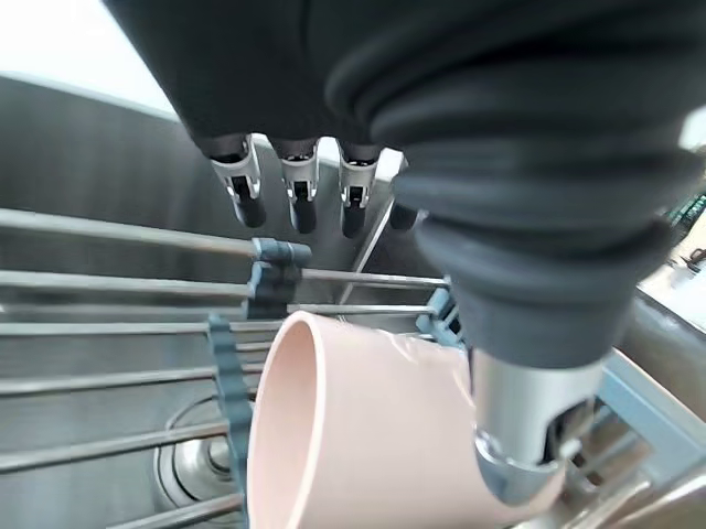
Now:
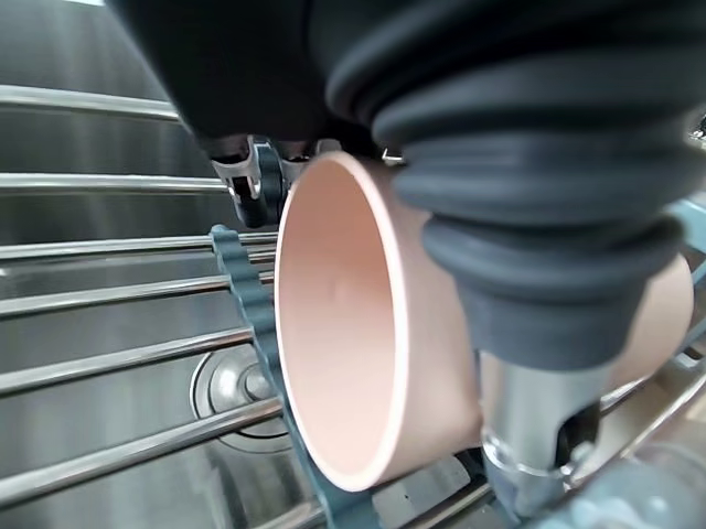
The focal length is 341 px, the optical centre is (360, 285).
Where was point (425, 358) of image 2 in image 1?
[355, 496]
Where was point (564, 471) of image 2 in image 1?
on the gripper
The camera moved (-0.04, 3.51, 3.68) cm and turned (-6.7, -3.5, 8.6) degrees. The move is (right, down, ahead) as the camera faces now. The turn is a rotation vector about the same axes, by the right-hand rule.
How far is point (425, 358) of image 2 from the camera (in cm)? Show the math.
Match in image 1: (355, 496)
Lens distortion: small
Corrected for the turn = (355, 496) rotated by (6.7, 3.5, -8.6) degrees = (402, 442)
Shift in y = 442 − 358 = 84 px
Pixels from centre = 442 − 285 = 157 px
Depth = (focal length × move down − pixels from centre × move ahead) / shift = (341 × 3.51 − 157 × 3.68) / 84 = (1196.91 − 577.76) / 84 = 619.15 / 84 = 7.4 cm
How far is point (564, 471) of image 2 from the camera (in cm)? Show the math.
Match in image 1: it moves with the camera, so can't triangulate
Depth by eye ≈ 7.4 cm
